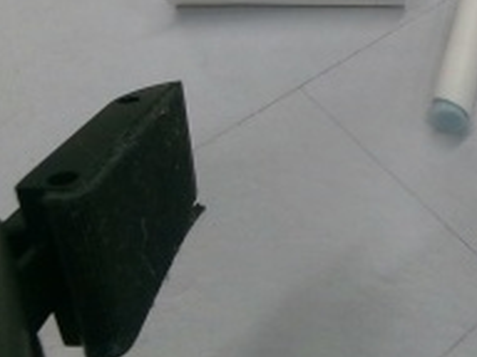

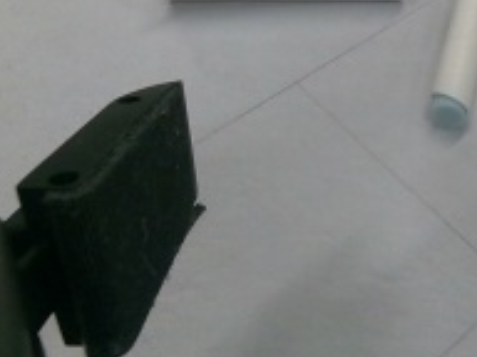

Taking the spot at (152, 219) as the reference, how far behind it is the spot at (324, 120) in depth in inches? Approx. 2.9 inches.
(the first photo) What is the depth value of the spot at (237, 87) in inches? Approx. 7.3 inches.
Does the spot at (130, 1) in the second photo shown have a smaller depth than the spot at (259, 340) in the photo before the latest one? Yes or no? No.
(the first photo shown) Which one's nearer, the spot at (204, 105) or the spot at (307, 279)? The spot at (307, 279).
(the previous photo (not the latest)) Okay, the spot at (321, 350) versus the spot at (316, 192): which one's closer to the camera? The spot at (321, 350).
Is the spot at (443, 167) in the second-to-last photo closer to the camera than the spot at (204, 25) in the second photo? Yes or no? Yes.
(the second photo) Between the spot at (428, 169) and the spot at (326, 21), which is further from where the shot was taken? The spot at (326, 21).
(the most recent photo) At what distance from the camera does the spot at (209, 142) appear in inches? Approx. 6.8 inches.
